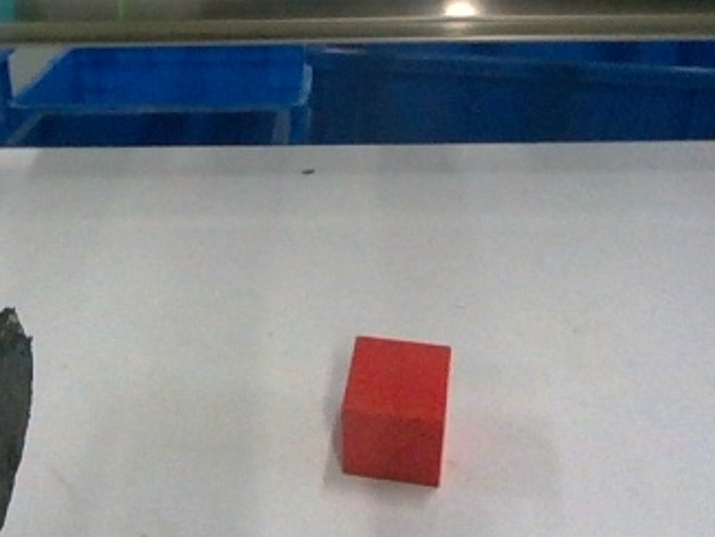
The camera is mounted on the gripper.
I need the width of the small matte red cube. -> Around 3.6 centimeters
Tell me how far into the scene the small matte red cube sits, measured from the camera. -> Around 30.1 centimeters
